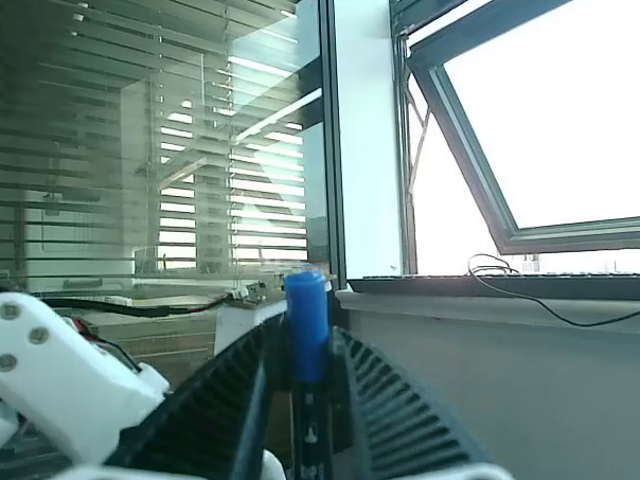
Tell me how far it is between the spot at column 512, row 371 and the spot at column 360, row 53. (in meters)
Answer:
about 0.687 m
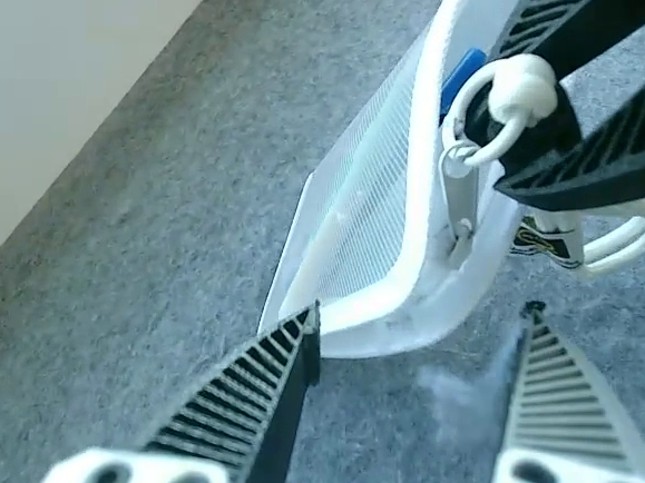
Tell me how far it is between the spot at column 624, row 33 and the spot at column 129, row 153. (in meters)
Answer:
about 0.436 m
